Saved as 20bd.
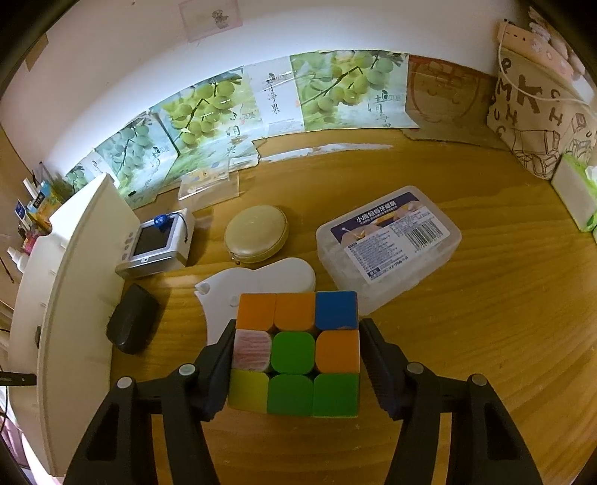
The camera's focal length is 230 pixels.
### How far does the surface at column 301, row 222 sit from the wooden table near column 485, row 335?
Roughly 17.2 centimeters.

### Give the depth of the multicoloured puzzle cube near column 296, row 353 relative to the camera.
Roughly 8.7 centimeters.

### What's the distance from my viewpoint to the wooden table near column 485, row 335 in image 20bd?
Roughly 11.9 centimeters.

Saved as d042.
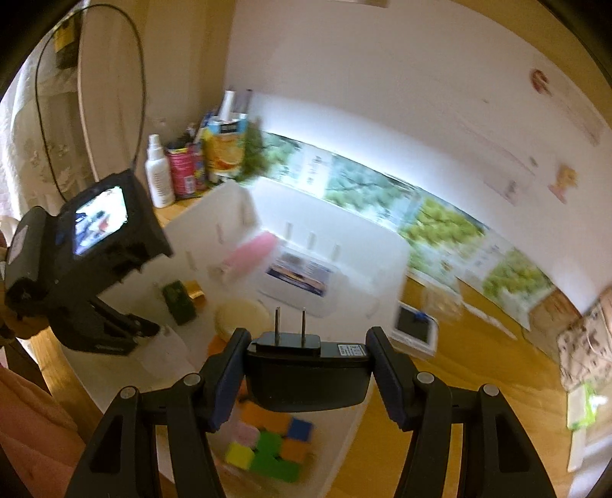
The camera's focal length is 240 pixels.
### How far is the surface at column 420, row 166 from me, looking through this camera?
Roughly 32.0 centimeters.

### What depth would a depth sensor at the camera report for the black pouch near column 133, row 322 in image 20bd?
Roughly 14.7 centimeters.

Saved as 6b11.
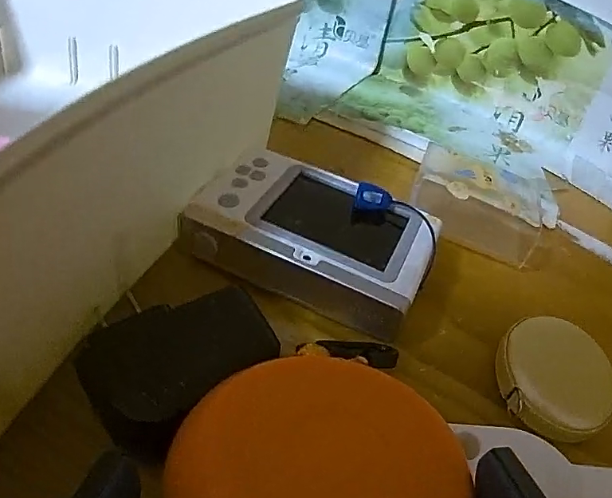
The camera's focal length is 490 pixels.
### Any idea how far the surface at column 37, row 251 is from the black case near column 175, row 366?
Roughly 5.0 centimeters.

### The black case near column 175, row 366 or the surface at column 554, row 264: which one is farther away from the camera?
The surface at column 554, row 264.

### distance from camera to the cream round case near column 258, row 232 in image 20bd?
Roughly 17.5 centimeters.

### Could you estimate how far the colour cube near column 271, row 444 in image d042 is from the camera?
Roughly 13.6 centimeters.

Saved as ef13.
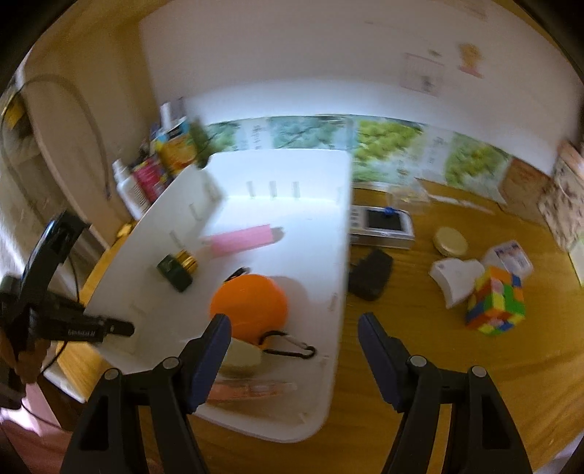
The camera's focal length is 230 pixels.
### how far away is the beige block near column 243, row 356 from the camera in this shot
Roughly 15.6 centimeters.

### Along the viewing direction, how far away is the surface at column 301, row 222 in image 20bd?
Roughly 19.2 centimeters.

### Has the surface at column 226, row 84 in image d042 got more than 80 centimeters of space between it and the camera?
No.

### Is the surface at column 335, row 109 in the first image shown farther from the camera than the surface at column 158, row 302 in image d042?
Yes.

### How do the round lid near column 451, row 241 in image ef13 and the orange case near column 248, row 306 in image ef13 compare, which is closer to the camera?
The orange case.

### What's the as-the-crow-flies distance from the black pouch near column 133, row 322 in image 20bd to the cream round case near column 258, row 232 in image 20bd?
Roughly 13.0 centimeters.

